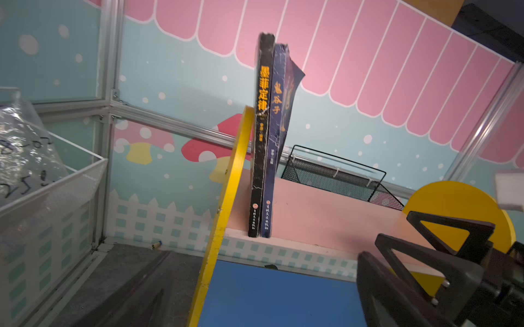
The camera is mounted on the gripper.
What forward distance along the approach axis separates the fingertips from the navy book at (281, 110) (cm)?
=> 13.2cm along the approach axis.
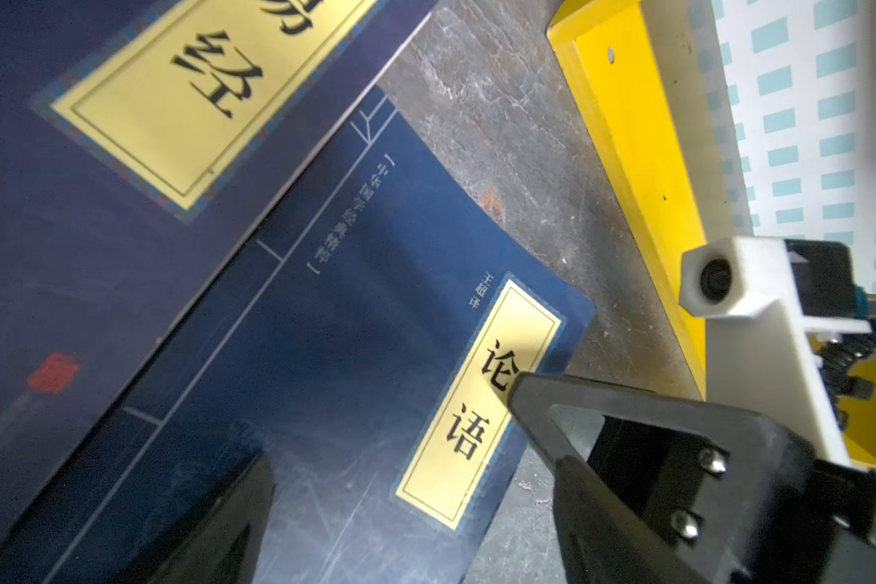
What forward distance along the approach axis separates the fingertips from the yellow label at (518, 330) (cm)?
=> 5.2cm along the approach axis.
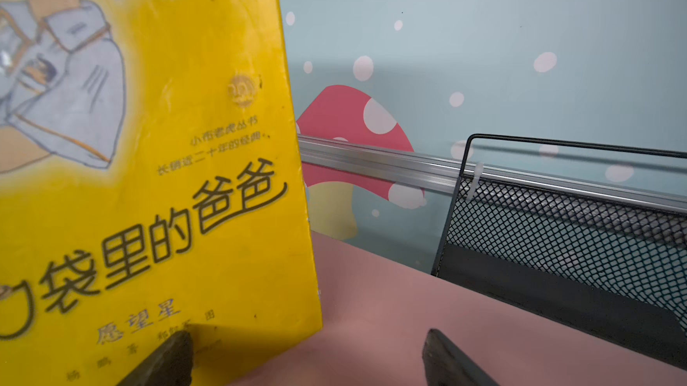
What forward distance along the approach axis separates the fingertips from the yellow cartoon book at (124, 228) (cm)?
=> 0.8cm along the approach axis.
